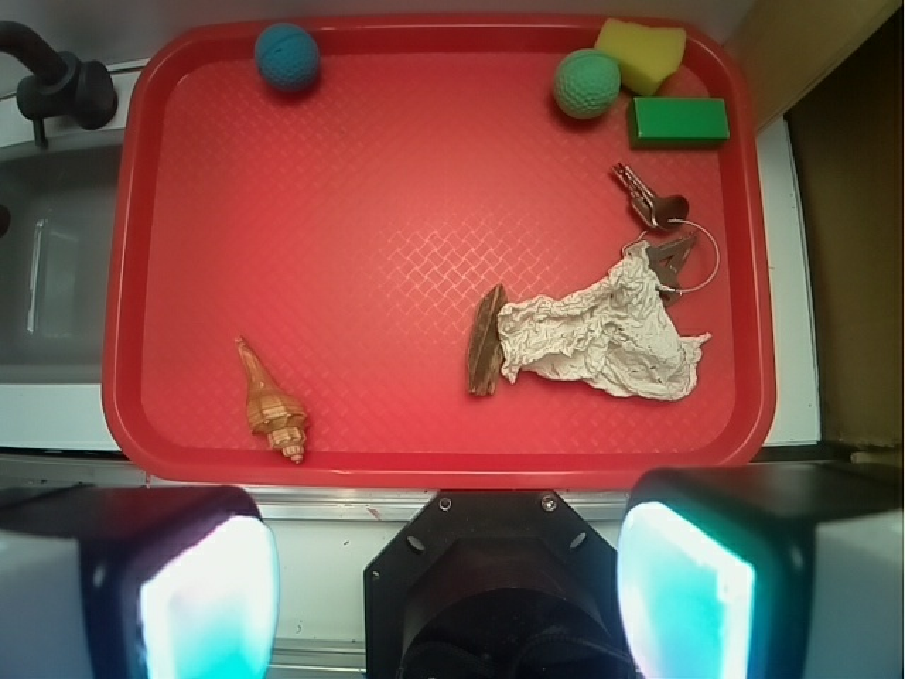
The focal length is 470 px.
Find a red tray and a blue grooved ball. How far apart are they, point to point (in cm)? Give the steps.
Red tray: pixel (143, 282), depth ~ 30.5 cm
Blue grooved ball: pixel (287, 55), depth ~ 29.3 cm
Gap across the image ~ 17.7 cm
Depth gap = 30.5 - 29.3 = 1.2 cm
Straight-line distance = sqrt(gap across the image**2 + depth gap**2) = sqrt(17.7**2 + 1.2**2) = 17.7 cm
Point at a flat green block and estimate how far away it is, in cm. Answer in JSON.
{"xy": [680, 122], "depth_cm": 29.4}
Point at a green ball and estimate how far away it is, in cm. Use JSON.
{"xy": [586, 82], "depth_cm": 28.5}
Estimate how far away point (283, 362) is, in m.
0.298
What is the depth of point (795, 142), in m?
0.299
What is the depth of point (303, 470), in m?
0.275
